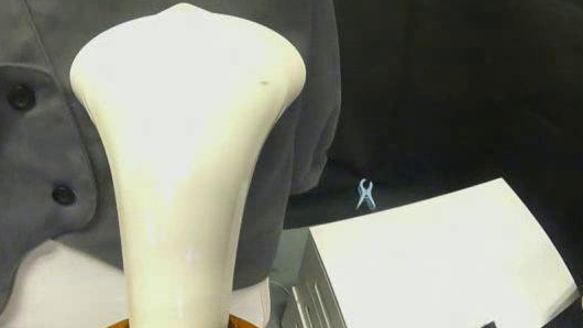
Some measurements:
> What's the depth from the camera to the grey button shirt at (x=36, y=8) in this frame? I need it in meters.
From the lens, the grey button shirt at (x=36, y=8) is about 0.131 m away.
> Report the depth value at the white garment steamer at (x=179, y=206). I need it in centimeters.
Measured from the camera, the white garment steamer at (x=179, y=206) is 11.8 cm away.
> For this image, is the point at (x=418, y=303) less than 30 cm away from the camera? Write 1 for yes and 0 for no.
0
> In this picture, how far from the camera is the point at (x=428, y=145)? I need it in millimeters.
The point at (x=428, y=145) is at a depth of 1257 mm.
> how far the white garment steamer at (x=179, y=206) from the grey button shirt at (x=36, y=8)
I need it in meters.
The real-world distance between the white garment steamer at (x=179, y=206) and the grey button shirt at (x=36, y=8) is approximately 0.142 m.
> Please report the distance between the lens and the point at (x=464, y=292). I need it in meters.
In camera coordinates, the point at (x=464, y=292) has a depth of 0.617 m.
